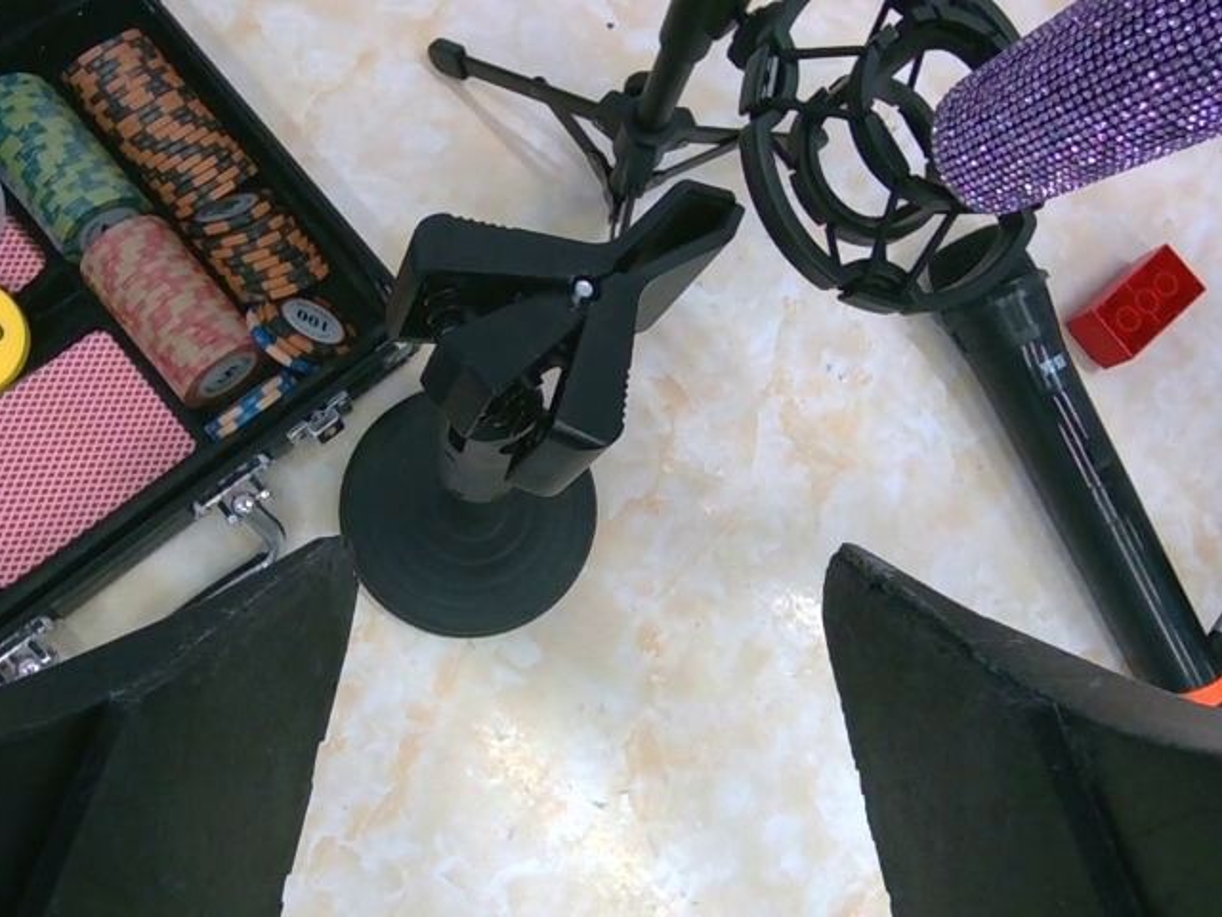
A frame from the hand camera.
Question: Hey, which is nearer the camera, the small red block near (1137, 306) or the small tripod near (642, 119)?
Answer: the small tripod

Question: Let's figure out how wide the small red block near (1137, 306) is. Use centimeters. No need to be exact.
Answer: 3 cm

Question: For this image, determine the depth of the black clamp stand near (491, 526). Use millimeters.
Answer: 346 mm

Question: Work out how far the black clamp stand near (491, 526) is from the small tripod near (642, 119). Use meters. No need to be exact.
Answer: 0.18 m

